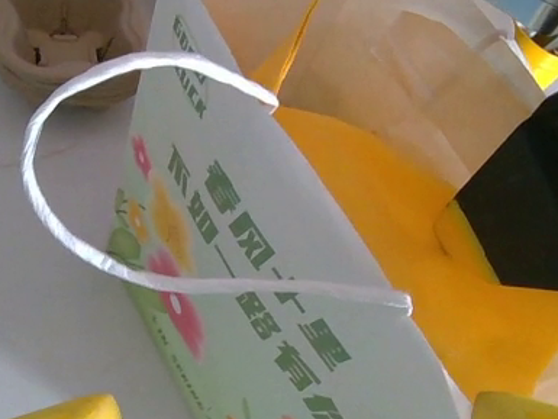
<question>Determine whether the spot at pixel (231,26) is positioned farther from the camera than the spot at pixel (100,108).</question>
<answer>no</answer>
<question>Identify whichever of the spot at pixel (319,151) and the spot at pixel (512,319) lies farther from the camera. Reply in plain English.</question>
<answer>The spot at pixel (319,151) sits farther back.</answer>
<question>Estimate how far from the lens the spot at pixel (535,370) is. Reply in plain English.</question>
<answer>It's roughly 18.9 centimetres from the lens.</answer>
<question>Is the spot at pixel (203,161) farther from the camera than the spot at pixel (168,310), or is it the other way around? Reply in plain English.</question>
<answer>I think the spot at pixel (168,310).</answer>
